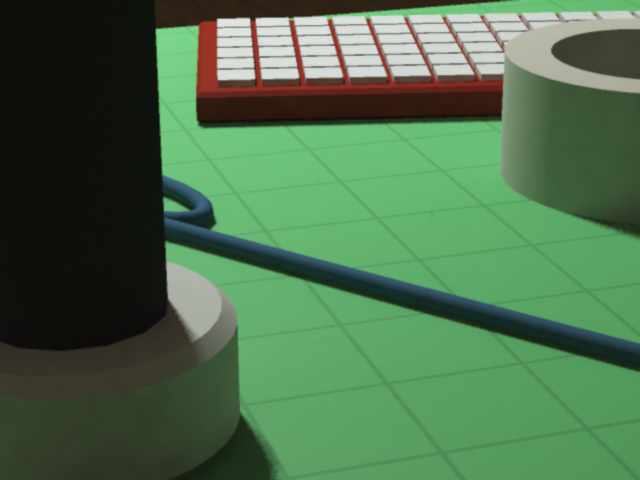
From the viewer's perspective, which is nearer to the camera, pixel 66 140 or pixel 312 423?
pixel 66 140

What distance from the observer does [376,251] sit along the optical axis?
533mm

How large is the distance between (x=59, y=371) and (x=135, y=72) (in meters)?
0.07

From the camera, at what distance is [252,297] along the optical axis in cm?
49.8

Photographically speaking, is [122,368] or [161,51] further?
[161,51]

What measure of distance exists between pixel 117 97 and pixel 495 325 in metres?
0.16

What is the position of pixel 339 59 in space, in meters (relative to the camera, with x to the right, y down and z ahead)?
(0.009, -0.082, 0.714)

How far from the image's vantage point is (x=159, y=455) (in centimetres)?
38.1

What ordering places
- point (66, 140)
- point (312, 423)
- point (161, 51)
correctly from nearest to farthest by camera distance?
point (66, 140) < point (312, 423) < point (161, 51)

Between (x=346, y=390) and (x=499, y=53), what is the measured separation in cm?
31.0

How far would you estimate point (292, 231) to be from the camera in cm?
55.1

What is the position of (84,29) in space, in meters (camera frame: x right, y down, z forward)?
(-0.053, -0.048, 0.354)

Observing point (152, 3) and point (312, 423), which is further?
point (312, 423)

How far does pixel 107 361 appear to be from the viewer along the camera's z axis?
375mm

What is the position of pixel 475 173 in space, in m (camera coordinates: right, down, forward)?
(0.060, -0.026, 0.608)

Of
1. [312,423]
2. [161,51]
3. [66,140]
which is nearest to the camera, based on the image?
[66,140]

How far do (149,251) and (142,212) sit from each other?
0.01 meters

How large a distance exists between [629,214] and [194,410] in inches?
8.96

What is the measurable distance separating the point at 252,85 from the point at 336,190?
102 mm

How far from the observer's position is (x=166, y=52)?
782 mm

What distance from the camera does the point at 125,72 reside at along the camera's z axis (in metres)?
0.36

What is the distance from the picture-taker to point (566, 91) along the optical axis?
553 millimetres

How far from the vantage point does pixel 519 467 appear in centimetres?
39.7
